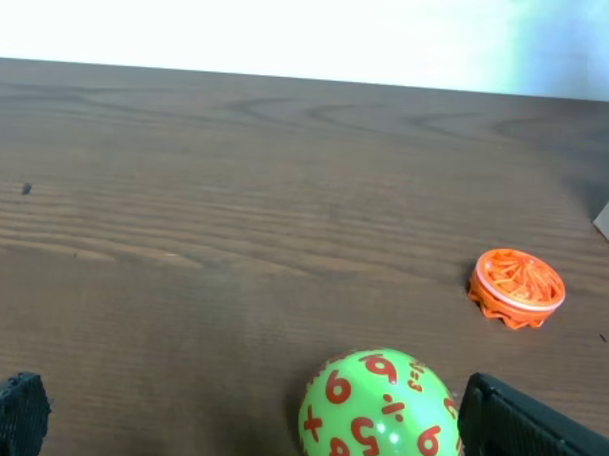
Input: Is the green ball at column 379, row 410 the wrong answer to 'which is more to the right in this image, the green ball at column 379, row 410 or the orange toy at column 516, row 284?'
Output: yes
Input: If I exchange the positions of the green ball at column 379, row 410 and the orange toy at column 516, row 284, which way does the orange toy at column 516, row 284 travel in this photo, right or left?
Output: left
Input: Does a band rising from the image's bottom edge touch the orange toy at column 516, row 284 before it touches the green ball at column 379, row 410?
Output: no
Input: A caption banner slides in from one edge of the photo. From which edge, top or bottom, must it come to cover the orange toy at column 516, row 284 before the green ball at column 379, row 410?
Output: top
